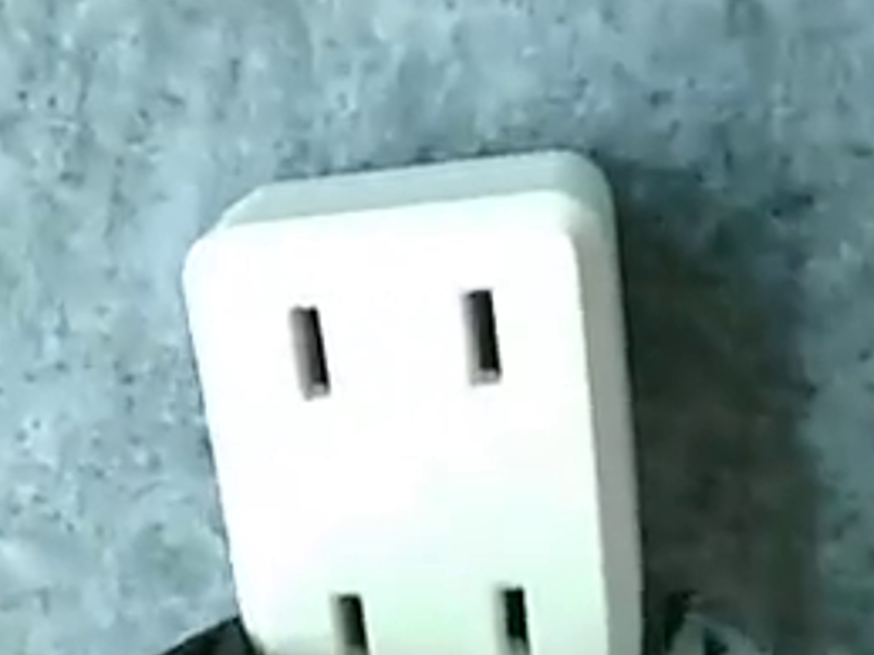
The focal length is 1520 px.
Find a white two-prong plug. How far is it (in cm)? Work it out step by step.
Position in the image: (403, 329)
Endpoints: (232, 544), (631, 497)
Apparent span = √((631 - 232)² + (544 - 497)²) = 402 px
Actual span ≈ 3.0 cm
Depth = focal length · actual span / apparent span = 1520 · 3.0 / 402 = 11.3 cm
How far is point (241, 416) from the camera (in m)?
0.112
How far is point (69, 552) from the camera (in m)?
0.137
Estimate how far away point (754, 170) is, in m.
0.114
